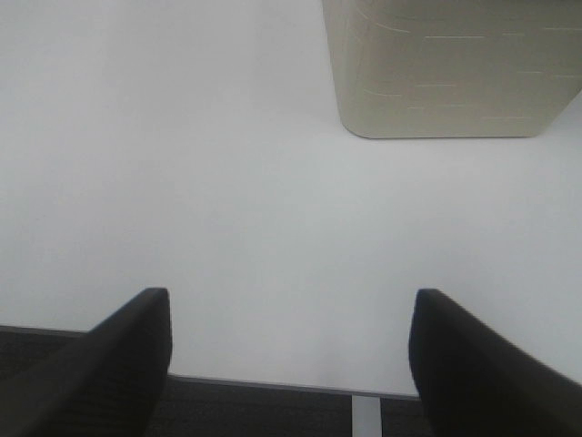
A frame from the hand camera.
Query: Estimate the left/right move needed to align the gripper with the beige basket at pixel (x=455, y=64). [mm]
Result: 132 mm right
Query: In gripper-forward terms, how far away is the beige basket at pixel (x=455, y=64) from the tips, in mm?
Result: Roughly 266 mm
